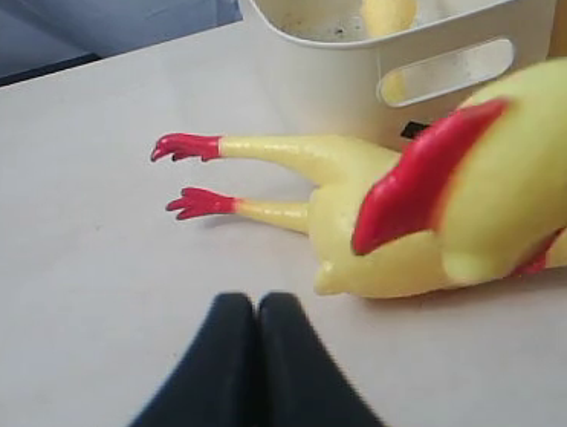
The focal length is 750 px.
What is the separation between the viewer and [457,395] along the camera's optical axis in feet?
1.339

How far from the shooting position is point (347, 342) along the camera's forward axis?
43.8cm

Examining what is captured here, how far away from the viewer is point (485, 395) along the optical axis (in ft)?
1.332

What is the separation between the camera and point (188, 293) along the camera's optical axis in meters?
0.478

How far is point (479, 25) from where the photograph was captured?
0.395 meters

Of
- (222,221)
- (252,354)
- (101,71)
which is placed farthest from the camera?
(101,71)

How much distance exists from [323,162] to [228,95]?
214 millimetres

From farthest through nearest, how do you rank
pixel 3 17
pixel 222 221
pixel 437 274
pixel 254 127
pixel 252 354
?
1. pixel 3 17
2. pixel 254 127
3. pixel 222 221
4. pixel 437 274
5. pixel 252 354

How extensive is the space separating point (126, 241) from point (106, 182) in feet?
0.211

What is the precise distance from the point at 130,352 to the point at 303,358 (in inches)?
14.82

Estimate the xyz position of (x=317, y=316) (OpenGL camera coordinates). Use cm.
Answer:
(2.0, -6.0, -45.3)

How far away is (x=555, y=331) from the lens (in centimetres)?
42.5

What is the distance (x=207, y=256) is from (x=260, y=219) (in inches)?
1.73

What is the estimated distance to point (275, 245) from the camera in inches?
19.40

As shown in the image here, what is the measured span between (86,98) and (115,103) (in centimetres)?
3.1

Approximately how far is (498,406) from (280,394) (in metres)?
0.340

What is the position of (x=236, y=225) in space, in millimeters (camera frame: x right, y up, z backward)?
(-32, -8, -509)

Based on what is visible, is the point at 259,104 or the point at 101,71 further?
the point at 101,71

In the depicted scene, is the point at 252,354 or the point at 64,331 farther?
the point at 64,331

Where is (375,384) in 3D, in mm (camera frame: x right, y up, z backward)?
(49, -91, -419)

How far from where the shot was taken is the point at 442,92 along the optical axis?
0.430 metres

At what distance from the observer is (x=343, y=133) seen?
0.442 m

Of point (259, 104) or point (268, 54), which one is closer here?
point (268, 54)
